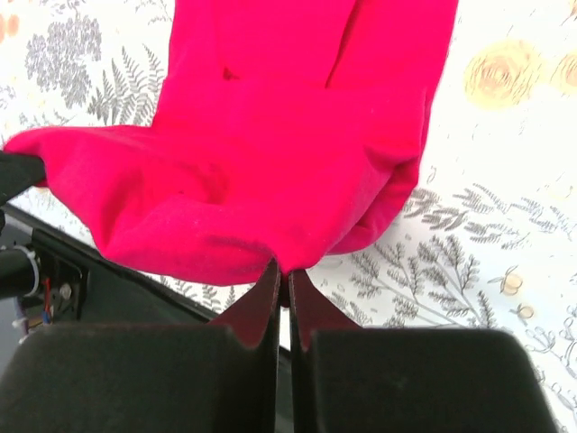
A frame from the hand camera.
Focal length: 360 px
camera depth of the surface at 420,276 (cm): 24.5
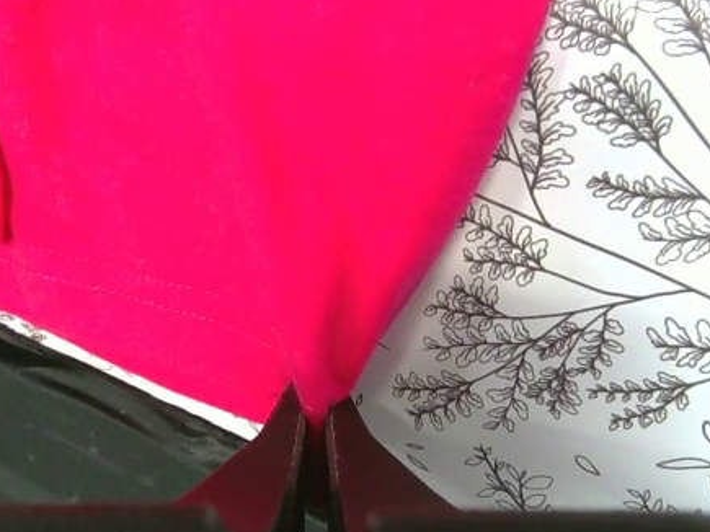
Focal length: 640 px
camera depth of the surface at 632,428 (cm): 12.5
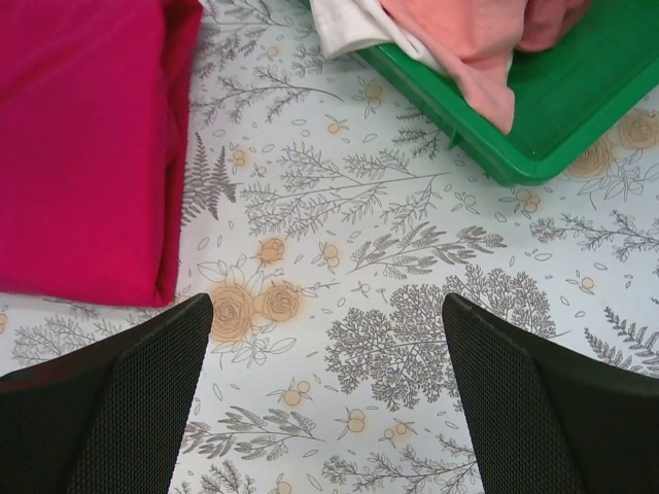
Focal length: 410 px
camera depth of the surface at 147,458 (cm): 9.8
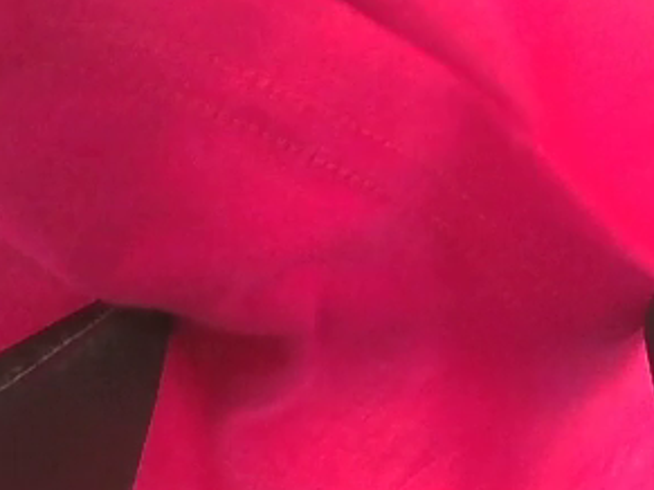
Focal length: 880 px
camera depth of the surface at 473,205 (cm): 13.4
